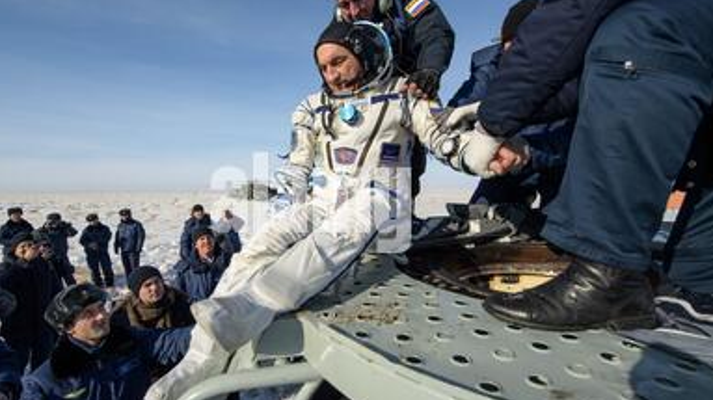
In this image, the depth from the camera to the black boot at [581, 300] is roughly 1.018 metres.
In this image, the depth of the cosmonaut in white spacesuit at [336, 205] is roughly 1.717 metres.
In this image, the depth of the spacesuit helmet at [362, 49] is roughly 1.754 metres.
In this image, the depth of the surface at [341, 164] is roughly 1.840 metres.
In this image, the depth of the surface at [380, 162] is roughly 1.830 metres.
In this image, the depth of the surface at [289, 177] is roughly 1.889 metres.
